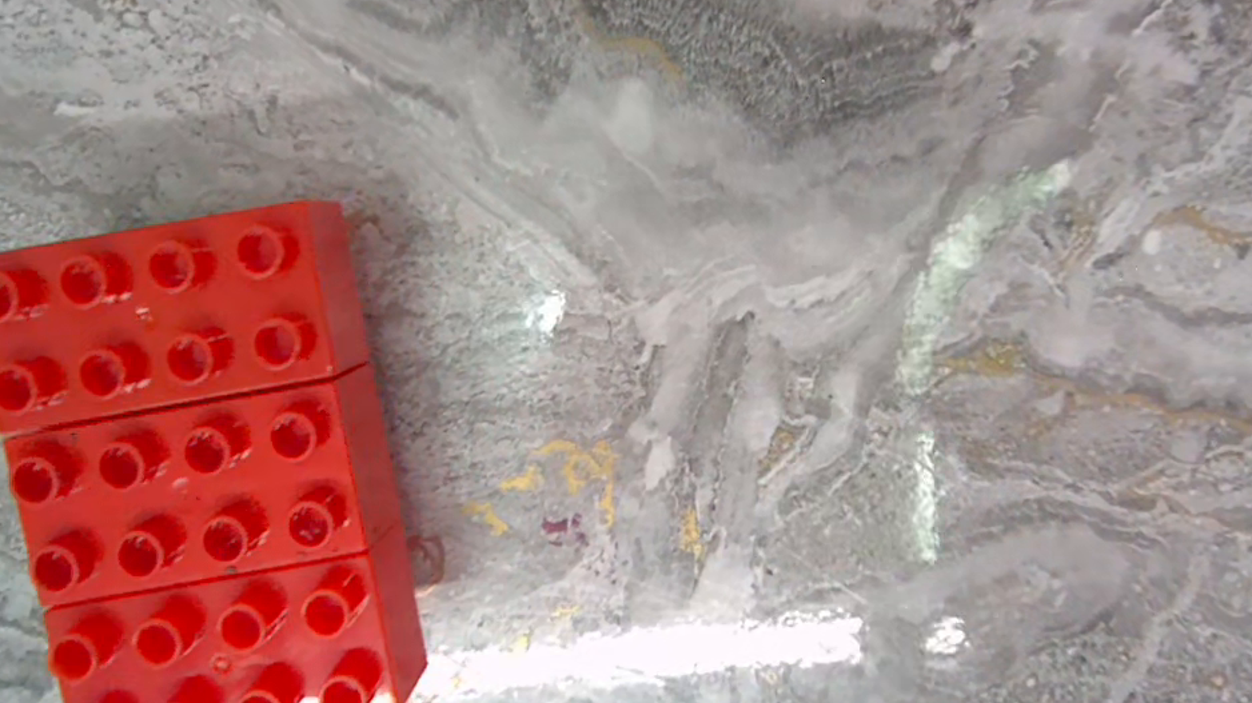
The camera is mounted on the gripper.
- How much does the red slab at x=235, y=483 measure along its longest side? (in cm)
= 6.9
- what's the real distance the red block at x=191, y=311 to the red slab at x=235, y=483
(in cm)
= 3.2
- Tell me how far into the scene the red slab at x=235, y=483 sits, measured from the camera. (in cm)
= 17.2
